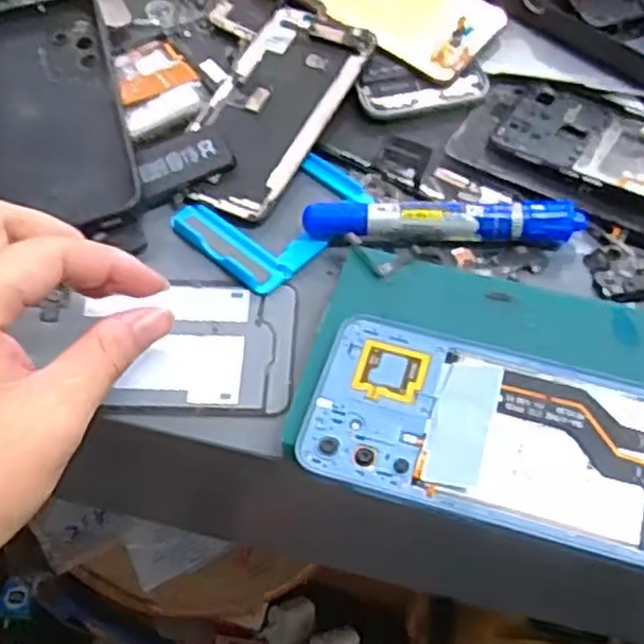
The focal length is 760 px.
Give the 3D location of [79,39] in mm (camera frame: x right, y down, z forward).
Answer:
(-139, -161, 450)

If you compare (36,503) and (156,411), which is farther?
(156,411)

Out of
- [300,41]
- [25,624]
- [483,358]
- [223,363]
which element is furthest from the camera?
[25,624]

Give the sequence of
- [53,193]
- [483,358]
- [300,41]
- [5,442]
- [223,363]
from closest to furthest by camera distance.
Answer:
[5,442]
[483,358]
[223,363]
[53,193]
[300,41]

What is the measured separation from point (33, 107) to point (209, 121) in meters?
0.10

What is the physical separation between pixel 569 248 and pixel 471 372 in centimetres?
11.1

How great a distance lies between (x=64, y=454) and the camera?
0.28 meters

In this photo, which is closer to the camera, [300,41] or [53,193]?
[53,193]

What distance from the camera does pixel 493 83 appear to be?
44.0 centimetres

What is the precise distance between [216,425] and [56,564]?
1.563ft

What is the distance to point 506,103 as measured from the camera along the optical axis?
431 mm

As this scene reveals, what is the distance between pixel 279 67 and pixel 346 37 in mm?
41

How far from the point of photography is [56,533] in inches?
28.68

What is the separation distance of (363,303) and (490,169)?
0.392ft

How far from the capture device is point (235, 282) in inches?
14.80

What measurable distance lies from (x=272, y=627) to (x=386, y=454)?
56.6 centimetres

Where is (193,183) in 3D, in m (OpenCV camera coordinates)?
(-0.066, -0.072, 0.402)

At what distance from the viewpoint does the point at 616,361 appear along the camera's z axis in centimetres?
31.8

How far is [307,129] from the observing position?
408mm

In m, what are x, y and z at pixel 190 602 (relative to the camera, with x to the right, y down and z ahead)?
(-0.125, 0.266, 0.711)

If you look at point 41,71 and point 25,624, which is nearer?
point 41,71

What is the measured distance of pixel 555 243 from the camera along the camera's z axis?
37.1cm

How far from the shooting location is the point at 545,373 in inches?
12.02
